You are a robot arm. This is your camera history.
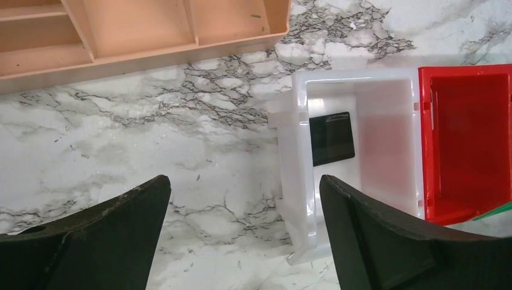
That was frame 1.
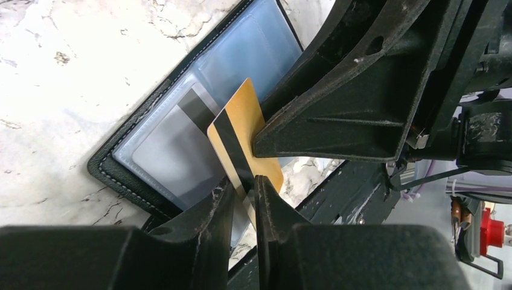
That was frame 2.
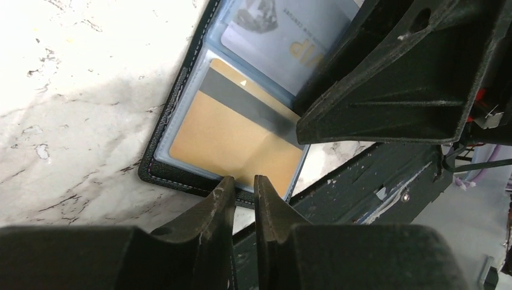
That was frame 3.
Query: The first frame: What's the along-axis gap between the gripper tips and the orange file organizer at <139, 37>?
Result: 150 millimetres
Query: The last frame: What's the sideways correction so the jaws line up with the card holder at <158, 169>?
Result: left by 42 millimetres
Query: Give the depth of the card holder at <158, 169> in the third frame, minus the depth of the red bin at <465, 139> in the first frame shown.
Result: -178 millimetres
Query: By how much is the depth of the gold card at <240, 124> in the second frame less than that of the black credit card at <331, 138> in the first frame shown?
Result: 154 millimetres
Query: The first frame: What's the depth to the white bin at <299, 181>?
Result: 213 millimetres
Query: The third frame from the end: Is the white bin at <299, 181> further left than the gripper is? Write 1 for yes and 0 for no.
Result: 0
